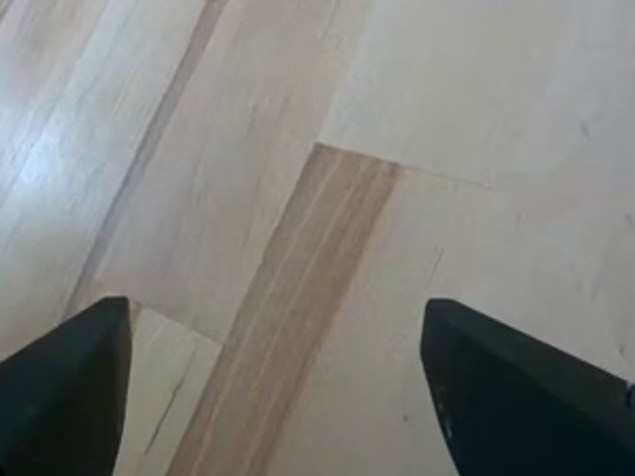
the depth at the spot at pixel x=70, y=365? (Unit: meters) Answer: That's 0.077 meters.
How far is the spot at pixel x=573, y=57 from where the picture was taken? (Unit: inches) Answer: Close to 6.0 inches.
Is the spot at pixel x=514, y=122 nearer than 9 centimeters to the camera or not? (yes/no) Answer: no
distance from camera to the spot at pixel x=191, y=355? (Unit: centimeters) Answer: I'd estimate 15.9 centimeters.
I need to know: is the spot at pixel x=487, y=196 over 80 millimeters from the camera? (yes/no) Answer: yes
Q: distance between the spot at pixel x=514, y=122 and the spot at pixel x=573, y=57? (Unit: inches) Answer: Looks like 0.7 inches.
